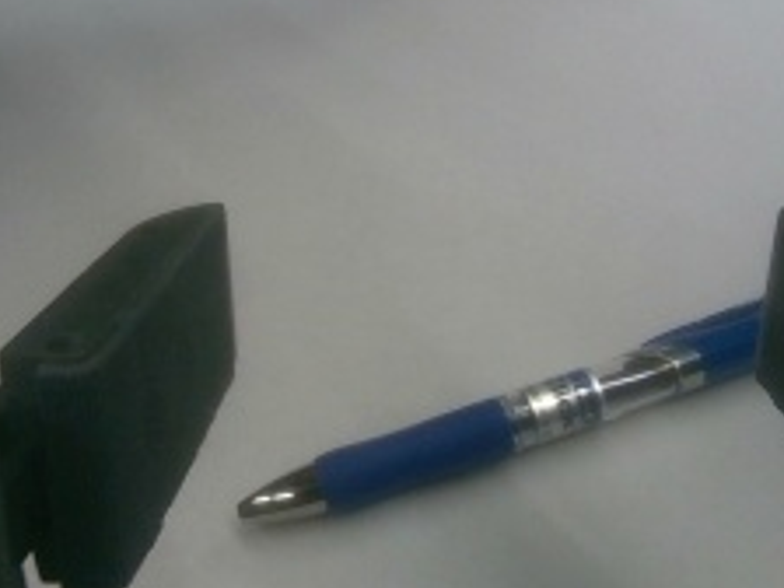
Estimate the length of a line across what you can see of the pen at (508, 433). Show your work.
Physical size ≈ 1.1 cm
Opposite edges: (496, 399), (515, 452)
Apparent size = √((515 - 496)² + (452 - 399)²) = 56 px
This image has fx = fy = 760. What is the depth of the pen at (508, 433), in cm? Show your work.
Depth = focal length × physical size / apparent size = 760 × 1.1 / 56 = 14.9 cm
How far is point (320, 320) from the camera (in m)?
0.187
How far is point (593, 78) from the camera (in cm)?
25.9
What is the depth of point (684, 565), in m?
0.139
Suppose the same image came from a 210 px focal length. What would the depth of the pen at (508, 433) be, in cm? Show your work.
Depth = focal length × physical size / apparent size = 210 × 1.1 / 56 = 4.1 cm
